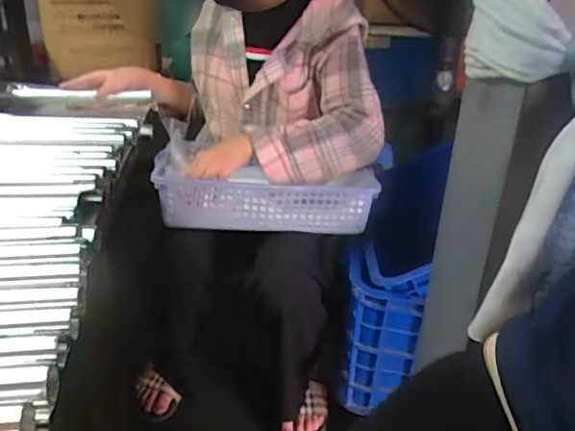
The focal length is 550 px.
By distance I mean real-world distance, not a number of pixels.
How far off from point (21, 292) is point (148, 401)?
2.157 ft

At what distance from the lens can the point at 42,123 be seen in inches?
36.49

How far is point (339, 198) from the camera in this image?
34.02 inches

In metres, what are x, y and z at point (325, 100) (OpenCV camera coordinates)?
(0.069, -0.209, 0.994)

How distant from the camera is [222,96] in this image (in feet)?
3.38

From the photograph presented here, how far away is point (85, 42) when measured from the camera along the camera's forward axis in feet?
4.27

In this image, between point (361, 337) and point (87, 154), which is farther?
point (361, 337)

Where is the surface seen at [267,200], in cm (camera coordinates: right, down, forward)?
(-3.1, -2.3, 85.3)

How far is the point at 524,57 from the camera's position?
314 mm

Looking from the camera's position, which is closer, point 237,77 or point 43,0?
point 237,77

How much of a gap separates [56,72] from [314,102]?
80.4 centimetres

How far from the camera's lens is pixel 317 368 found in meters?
1.12

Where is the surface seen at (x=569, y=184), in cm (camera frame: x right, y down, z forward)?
(16.0, -1.8, 30.8)

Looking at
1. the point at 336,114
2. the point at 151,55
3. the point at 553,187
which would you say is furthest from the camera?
the point at 151,55

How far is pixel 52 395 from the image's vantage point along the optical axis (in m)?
0.37

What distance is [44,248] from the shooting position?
0.53 meters

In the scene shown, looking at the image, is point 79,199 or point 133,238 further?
point 133,238

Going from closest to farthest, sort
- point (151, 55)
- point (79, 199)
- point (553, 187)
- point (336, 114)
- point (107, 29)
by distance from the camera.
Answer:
point (553, 187), point (79, 199), point (336, 114), point (107, 29), point (151, 55)

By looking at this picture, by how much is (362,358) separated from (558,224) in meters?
0.60

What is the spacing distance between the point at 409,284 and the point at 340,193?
175mm

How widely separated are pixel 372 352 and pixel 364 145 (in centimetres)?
34.6

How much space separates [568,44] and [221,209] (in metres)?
0.63

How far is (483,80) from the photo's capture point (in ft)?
1.18
